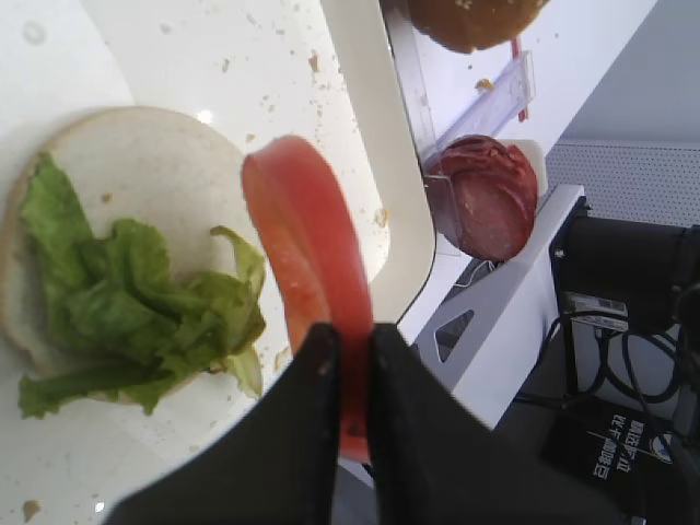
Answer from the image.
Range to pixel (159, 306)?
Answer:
154 mm
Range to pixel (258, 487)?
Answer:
59 mm
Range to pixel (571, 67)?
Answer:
492 mm
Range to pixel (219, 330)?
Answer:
167 mm
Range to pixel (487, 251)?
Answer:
296 mm
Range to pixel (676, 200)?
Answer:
1776 mm
